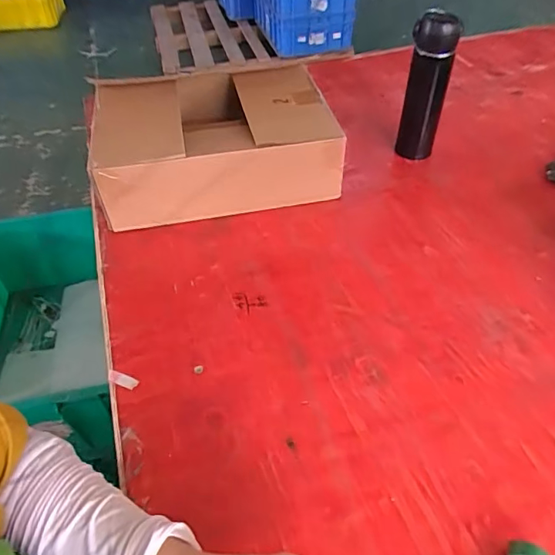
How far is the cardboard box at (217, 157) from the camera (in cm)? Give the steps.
Edges: (88, 157), (345, 136)
Actual size ≈ 40.4 cm
Apparent size = √((345 − 88)² + (157 − 136)²) = 258 px
Focal length ≈ 490 px
Distance = focal length × actual size / apparent size = 490 × 40.4 / 258 = 76.7 cm
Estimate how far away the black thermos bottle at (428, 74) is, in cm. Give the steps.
Edges: (442, 9), (403, 158)
Actual size ≈ 24.0 cm
Apparent size = √((442 − 403)² + (158 − 9)²) = 154 px
Distance = focal length × actual size / apparent size = 490 × 24.0 / 154 = 76.4 cm
